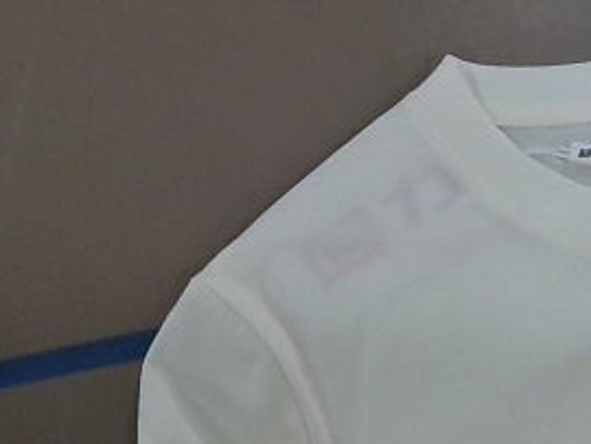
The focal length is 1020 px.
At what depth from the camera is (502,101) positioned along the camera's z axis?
15.84 inches

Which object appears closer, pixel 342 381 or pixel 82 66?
pixel 342 381

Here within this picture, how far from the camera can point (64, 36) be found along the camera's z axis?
414mm

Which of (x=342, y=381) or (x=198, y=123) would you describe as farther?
(x=198, y=123)

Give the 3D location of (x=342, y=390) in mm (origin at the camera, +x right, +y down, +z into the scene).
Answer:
(16, 59, 370)

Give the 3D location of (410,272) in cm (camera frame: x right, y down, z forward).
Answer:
(4.2, 1.8, 38.3)

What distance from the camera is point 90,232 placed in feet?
1.29

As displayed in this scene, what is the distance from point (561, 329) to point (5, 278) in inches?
8.17

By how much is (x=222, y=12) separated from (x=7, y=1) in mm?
91

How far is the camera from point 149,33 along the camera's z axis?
41.4 centimetres

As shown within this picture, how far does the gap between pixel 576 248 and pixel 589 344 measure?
0.04 meters

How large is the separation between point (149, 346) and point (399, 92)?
139 mm

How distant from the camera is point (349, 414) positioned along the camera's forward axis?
1.206 feet

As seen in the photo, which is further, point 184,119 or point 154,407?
point 184,119

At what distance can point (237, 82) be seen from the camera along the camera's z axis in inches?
16.01

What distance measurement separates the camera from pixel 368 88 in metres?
0.41

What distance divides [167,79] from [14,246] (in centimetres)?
8.9

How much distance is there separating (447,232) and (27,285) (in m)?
0.16

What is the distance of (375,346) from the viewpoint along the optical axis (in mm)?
375

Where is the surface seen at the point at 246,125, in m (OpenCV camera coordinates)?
(-0.020, -0.038, 0.401)

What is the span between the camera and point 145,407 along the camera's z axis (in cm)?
36.1
